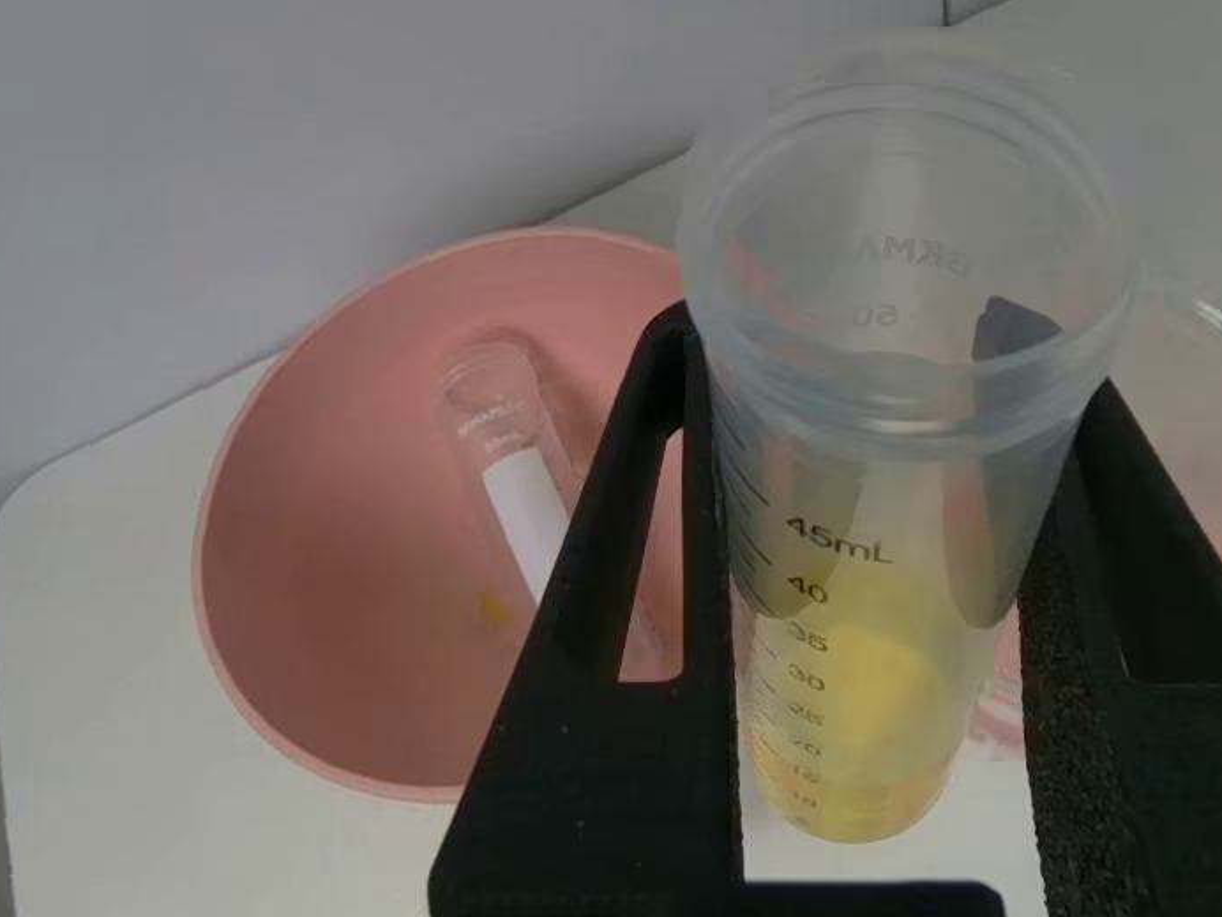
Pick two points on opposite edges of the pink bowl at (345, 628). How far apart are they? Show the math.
Real size: about 14.2 cm
Edges: (282, 751), (513, 231)
Size in the image = sqrt((513 - 282)^2 + (751 - 231)^2) = 569 px
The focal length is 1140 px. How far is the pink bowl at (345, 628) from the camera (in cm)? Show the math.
Depth = focal length * real size / size in the image = 1140 * 14.2 / 569 = 28.4 cm
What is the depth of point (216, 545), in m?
0.277
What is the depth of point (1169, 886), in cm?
6.4
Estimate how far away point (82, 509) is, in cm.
37.9
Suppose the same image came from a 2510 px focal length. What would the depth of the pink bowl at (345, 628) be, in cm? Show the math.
Depth = focal length * real size / size in the image = 2510 * 14.2 / 569 = 62.6 cm
